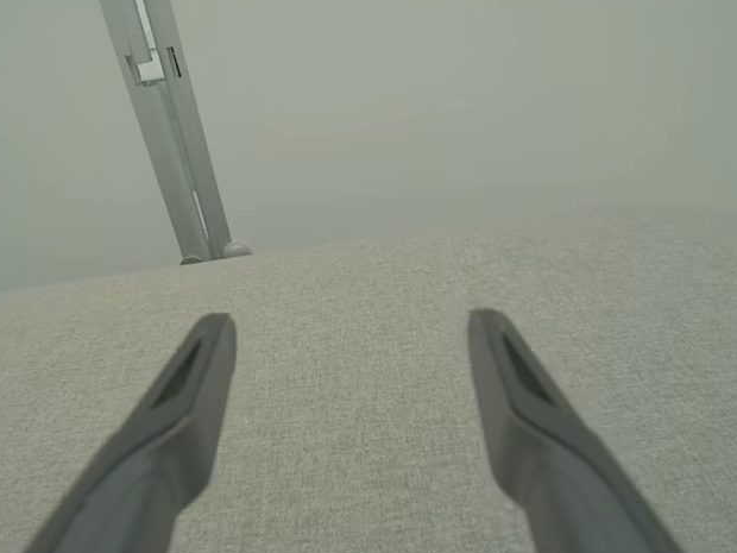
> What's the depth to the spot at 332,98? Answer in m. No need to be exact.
0.73 m.
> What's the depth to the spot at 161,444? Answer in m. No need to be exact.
0.08 m.
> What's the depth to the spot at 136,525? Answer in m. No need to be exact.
0.07 m.
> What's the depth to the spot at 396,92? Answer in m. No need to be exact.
0.73 m.
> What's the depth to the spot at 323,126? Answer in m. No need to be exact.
0.75 m.
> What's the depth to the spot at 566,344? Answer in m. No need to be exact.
0.33 m.
